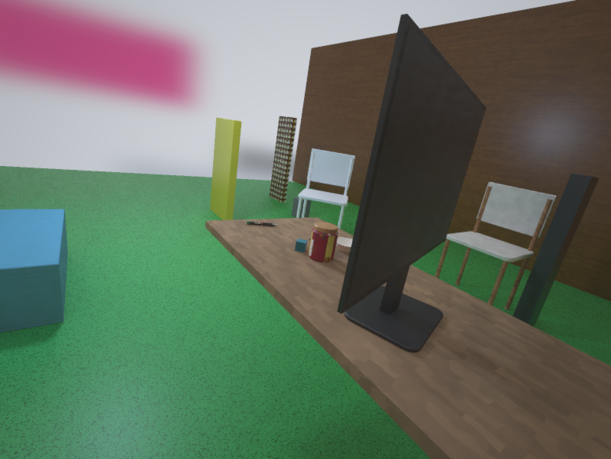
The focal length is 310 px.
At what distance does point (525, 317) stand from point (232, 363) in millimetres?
1857

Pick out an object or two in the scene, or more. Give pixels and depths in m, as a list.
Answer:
- jar (323, 242): 0.921 m
- monitor (409, 188): 0.506 m

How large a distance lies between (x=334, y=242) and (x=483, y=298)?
6.444ft

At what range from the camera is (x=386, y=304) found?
694 millimetres

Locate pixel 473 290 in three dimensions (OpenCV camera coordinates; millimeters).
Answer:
(1354, 488, 2476)

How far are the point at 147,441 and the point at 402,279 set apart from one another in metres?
0.93

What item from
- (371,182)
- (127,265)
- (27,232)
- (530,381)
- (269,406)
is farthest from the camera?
(127,265)

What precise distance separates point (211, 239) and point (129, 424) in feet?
5.73

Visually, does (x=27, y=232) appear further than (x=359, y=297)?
Yes

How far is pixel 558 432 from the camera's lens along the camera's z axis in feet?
1.52

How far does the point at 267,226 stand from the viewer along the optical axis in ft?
3.95

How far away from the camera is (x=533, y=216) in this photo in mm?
2081

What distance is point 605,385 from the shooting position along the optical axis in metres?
0.59

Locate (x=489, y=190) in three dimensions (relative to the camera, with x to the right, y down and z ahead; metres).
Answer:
(1.361, -0.286, 2.282)

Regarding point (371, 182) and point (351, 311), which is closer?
point (371, 182)

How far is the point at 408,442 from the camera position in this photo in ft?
3.58

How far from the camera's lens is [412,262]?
0.67 metres

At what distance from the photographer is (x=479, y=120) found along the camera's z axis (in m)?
0.78
